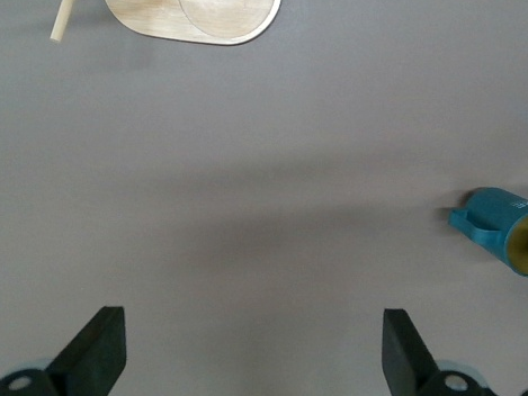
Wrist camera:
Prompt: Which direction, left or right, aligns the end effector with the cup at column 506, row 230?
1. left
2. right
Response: 2

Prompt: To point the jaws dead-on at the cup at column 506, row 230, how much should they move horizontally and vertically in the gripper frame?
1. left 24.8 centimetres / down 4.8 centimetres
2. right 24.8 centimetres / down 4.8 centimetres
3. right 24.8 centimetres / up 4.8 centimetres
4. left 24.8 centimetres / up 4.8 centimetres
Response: 2

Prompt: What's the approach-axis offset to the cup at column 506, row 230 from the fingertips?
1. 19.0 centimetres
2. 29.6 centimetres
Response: 2

